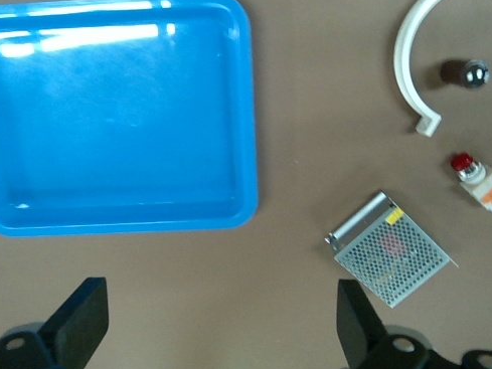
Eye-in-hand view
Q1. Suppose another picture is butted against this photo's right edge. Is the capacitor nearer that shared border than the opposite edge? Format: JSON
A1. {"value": "yes"}

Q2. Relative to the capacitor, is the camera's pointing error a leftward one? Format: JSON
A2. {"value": "yes"}

